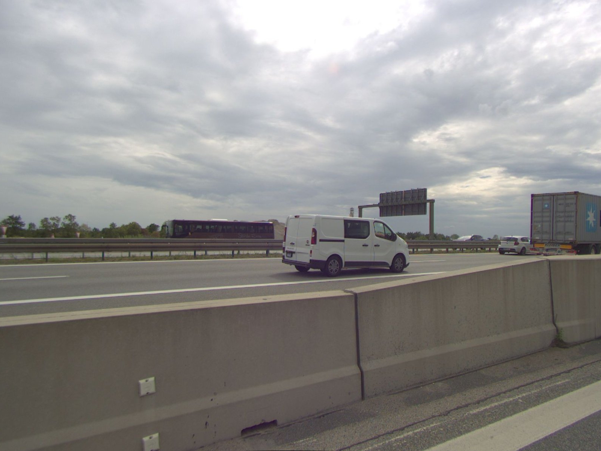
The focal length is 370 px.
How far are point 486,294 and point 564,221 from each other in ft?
68.3

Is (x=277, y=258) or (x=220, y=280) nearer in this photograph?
(x=220, y=280)

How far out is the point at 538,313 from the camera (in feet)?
16.5

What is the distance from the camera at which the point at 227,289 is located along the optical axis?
8529 mm

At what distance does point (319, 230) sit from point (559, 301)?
26.5ft

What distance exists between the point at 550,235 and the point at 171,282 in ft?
70.5

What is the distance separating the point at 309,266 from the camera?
37.5 ft

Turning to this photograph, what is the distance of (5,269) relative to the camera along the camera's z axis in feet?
36.7

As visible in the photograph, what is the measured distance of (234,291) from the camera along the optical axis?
844 centimetres

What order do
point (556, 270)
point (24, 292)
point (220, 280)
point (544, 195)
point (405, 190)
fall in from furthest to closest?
point (405, 190), point (544, 195), point (220, 280), point (24, 292), point (556, 270)

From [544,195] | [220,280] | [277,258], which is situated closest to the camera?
[220,280]

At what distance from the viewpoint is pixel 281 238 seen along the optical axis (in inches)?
430

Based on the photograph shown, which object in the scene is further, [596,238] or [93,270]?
[596,238]

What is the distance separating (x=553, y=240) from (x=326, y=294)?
1909 cm

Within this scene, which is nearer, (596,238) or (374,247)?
(374,247)

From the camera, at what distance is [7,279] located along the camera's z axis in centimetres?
910

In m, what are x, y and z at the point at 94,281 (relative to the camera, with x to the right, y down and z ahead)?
(-5.19, 1.35, 9.21)

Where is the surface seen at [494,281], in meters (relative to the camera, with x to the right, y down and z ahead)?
(2.35, 0.65, 4.53)

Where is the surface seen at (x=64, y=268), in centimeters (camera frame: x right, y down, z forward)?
(-766, 132, 1182)

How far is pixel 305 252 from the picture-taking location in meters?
11.3

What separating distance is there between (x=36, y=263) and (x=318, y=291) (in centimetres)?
1062

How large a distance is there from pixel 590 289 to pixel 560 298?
75 centimetres

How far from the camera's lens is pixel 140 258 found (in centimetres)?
1540
